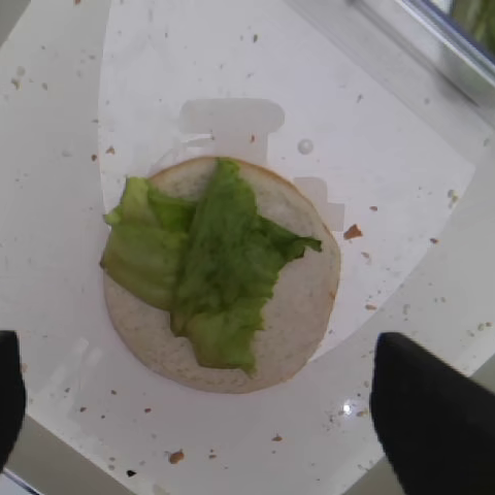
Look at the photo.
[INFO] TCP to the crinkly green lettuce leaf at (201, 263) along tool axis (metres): 0.07
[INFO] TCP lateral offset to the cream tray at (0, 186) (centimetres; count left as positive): 8
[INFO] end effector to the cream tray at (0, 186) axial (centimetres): 10
